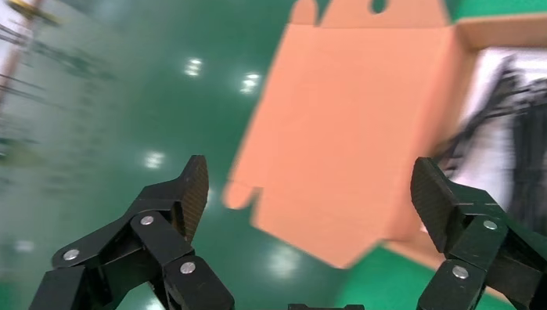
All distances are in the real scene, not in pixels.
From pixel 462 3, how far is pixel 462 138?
0.157 metres

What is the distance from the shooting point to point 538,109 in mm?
292

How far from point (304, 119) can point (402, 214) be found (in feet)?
0.539

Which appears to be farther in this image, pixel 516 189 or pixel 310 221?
pixel 310 221

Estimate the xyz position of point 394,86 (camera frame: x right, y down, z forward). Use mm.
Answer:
(128, -73, 353)

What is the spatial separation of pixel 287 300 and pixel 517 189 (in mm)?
290

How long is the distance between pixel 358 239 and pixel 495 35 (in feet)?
0.794

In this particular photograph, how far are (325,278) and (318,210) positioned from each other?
9.3cm

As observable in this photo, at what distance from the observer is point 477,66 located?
0.339m

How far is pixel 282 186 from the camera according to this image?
16.46 inches

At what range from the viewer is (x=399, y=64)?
0.356m

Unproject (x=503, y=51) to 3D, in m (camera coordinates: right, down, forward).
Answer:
(0.230, -0.104, 0.324)

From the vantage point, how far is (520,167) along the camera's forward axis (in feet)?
0.947

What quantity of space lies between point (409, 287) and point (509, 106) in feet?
0.664

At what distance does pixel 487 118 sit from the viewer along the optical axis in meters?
0.318

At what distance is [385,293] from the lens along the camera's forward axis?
355 mm

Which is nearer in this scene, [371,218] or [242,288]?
[371,218]

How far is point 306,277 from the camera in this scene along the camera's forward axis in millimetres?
424

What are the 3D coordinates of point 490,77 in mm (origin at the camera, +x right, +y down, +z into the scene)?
(218, -78, 327)

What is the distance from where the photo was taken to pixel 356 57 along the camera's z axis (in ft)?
1.295
